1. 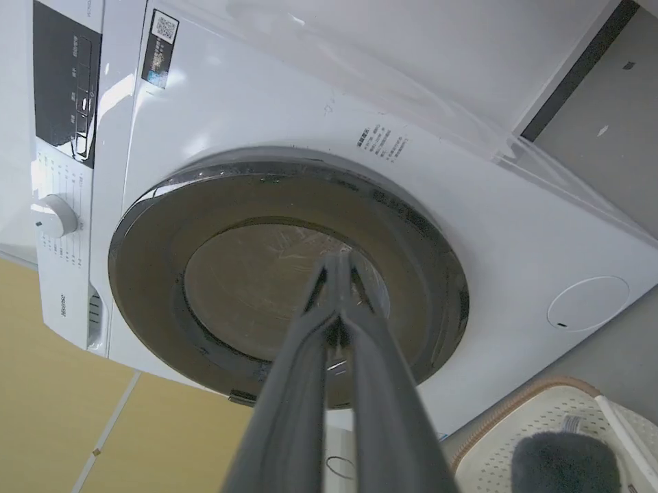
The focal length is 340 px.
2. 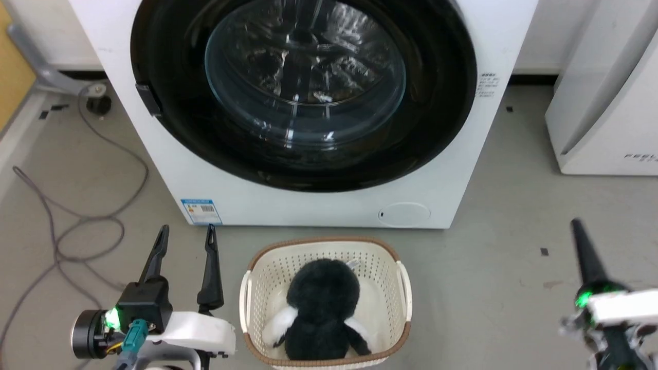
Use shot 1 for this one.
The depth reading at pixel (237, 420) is 116.8 cm.
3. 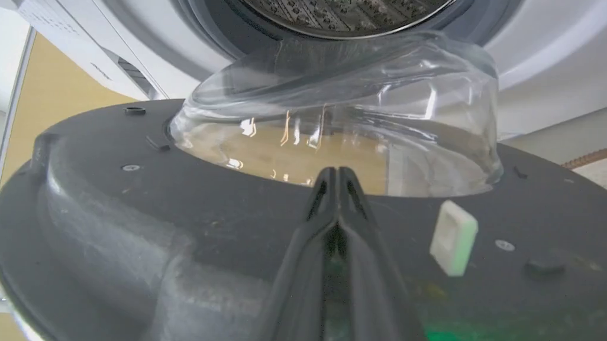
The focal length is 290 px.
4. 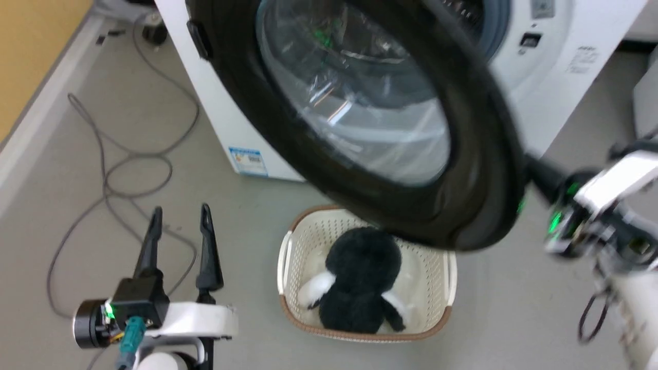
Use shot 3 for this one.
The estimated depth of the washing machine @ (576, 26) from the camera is 24.9 cm.
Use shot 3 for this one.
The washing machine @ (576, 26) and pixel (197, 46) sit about 42.0 cm from each other.
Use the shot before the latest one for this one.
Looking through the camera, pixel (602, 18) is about 22.5 cm away.
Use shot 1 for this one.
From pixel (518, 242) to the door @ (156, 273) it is 47.3 cm.
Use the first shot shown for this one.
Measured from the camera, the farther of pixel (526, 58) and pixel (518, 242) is pixel (526, 58).
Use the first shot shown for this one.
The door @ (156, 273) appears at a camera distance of 45.3 cm.
